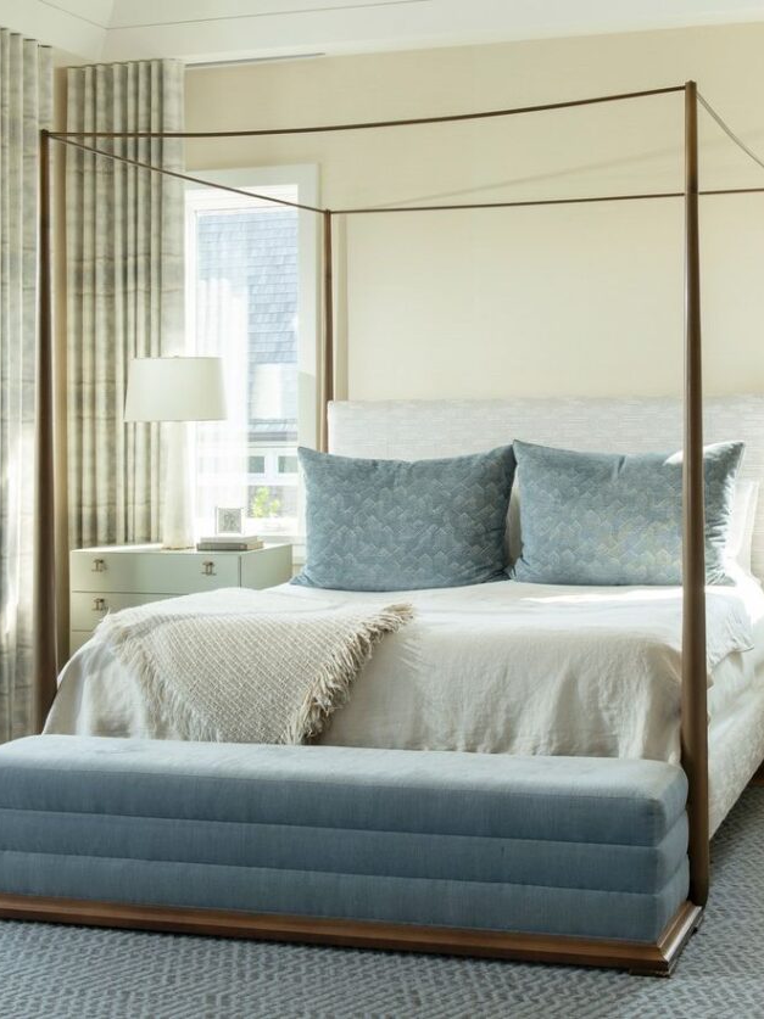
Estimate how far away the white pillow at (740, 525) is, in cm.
477.3
